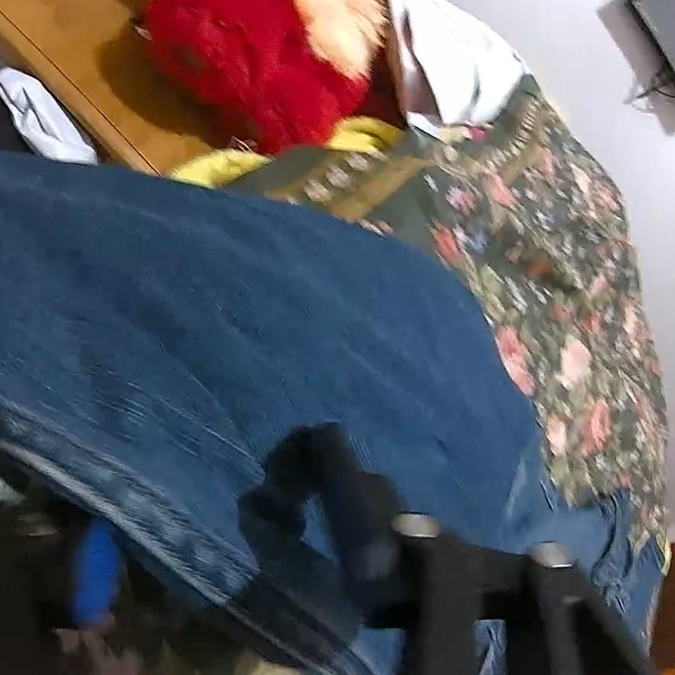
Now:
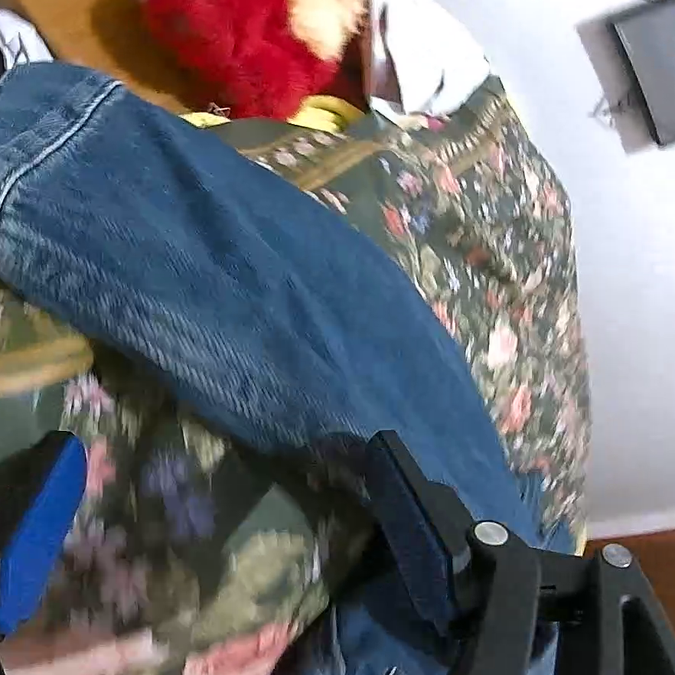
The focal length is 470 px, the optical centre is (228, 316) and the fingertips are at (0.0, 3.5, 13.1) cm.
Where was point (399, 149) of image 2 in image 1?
[445, 164]
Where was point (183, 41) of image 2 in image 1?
[197, 76]
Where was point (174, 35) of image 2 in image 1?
[186, 71]
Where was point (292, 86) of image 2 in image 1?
[321, 109]
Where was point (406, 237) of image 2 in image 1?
[463, 259]
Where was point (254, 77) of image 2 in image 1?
[278, 105]
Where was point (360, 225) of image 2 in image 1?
[409, 253]
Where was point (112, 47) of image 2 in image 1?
[123, 92]
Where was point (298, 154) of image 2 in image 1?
[330, 185]
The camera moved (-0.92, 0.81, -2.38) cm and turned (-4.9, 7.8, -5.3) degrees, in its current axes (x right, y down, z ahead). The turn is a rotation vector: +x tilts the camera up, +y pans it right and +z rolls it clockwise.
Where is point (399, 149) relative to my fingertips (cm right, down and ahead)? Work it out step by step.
Same point in image 1: (445, 164)
Lens distortion: too large to triangulate
Estimated depth ≈ 28.5 cm
Right of the camera ≈ 11.4 cm
Down from the camera ≈ -11.2 cm
From the fingertips = (right, down, depth) − fingertips = (11.4, -11.2, 28.5) − (0.0, 3.5, 13.1) = (11.4, -14.7, 15.4) cm
Between the fingers? no
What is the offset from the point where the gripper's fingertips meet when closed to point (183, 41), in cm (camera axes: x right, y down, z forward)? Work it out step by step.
Same point in image 1: (197, 76)
Lens distortion: too large to triangulate
Estimated depth ≈ 24.9 cm
Right of the camera ≈ -2.7 cm
Down from the camera ≈ -16.7 cm
From the fingertips = (right, down, depth) − fingertips = (-2.7, -16.7, 24.9) − (0.0, 3.5, 13.1) = (-2.7, -20.2, 11.8) cm
Between the fingers? no
